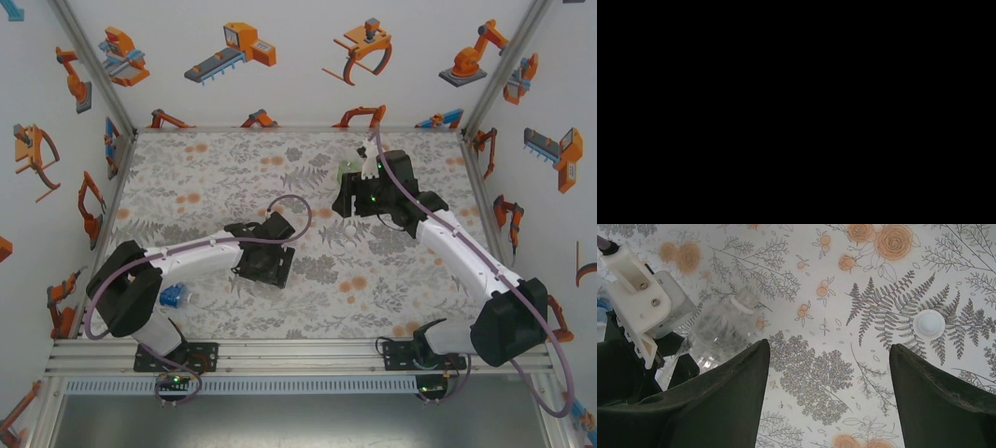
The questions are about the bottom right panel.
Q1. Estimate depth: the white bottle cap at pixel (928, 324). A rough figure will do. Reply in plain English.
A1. Approximately 0.30 metres.

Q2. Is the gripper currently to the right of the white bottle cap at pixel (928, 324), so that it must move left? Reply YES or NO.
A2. NO

